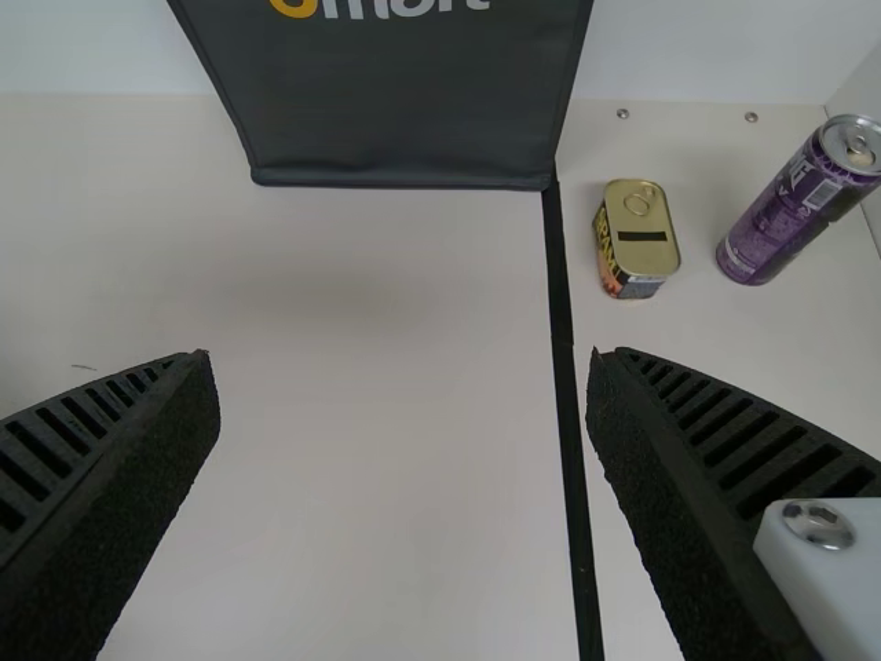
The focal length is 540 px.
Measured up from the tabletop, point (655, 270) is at 1.9 in.
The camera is 17.0 in above the tabletop.
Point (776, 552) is 14.4 in above the tabletop.
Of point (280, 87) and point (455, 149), point (280, 87) is higher.
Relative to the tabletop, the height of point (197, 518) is 0.0 in.
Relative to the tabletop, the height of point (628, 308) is 0.0 in.
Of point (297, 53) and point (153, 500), point (153, 500) is higher.
